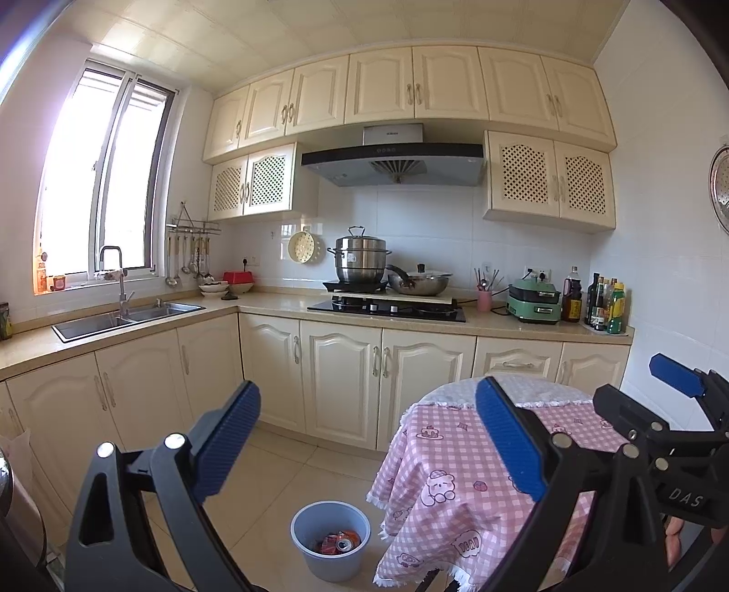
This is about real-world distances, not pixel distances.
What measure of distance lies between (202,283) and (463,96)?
1.999m

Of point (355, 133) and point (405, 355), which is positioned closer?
point (405, 355)

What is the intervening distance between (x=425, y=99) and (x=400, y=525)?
167.2 centimetres

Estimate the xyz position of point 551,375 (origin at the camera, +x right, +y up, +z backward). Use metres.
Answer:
(0.809, -0.315, -1.015)

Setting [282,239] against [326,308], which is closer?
[326,308]

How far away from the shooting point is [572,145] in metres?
1.019

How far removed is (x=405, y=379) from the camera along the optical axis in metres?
1.218

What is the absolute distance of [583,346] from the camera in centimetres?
95.2

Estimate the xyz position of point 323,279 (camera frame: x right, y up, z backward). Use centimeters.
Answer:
(-29.3, 16.9, -188.8)

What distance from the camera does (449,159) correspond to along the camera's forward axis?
1.131 m

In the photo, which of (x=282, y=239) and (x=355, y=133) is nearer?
(x=355, y=133)

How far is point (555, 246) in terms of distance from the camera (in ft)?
4.650

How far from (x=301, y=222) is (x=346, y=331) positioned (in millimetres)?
1006

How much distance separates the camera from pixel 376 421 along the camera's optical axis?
129.5 cm

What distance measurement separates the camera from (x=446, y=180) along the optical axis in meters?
1.472

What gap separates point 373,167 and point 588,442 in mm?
1451

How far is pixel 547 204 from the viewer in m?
1.135

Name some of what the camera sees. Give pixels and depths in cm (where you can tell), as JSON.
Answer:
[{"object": "steel pot", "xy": [360, 260], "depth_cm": 144.8}, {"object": "kitchen counter", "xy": [274, 303]}, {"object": "crushed red can", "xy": [342, 542], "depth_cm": 66.9}, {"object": "tiled floor", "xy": [283, 460], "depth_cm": 129.2}, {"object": "pan", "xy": [419, 280], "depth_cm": 130.7}, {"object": "bright window", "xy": [105, 182]}]
